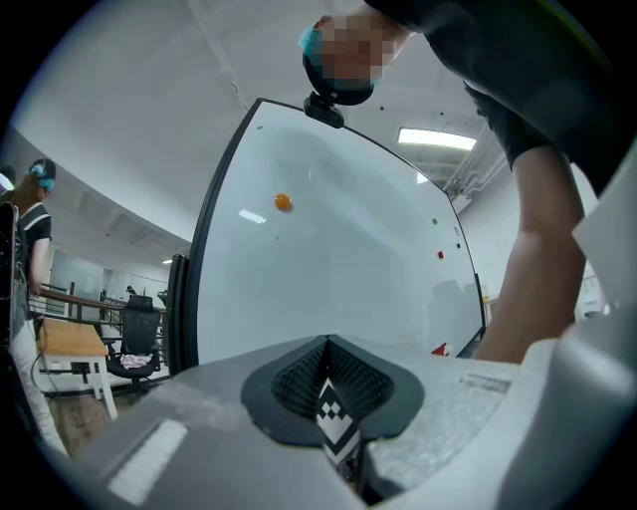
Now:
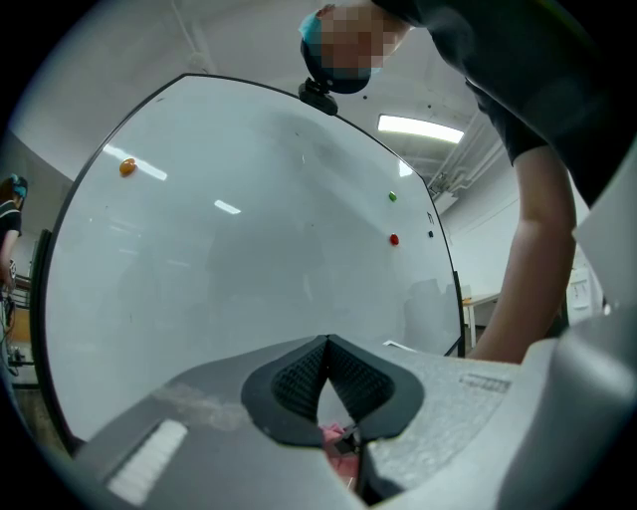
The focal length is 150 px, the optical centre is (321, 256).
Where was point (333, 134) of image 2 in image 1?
[392, 173]
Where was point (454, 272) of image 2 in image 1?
[475, 274]
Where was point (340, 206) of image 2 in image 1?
[411, 236]
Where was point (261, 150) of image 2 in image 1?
[365, 197]
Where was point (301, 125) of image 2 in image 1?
[374, 168]
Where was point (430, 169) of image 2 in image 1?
[445, 174]
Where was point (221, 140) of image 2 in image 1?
[341, 188]
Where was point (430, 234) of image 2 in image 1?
[456, 246]
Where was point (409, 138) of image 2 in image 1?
[424, 146]
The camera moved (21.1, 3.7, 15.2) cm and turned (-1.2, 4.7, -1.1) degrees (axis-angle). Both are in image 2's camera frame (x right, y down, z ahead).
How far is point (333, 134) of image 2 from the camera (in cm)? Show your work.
Same point in image 1: (392, 173)
Lens distortion: too large to triangulate
Depth by eye ~ 39.0 cm
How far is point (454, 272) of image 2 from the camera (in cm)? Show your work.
Same point in image 1: (475, 274)
Lens distortion: too large to triangulate
Depth by eye ~ 60.0 cm
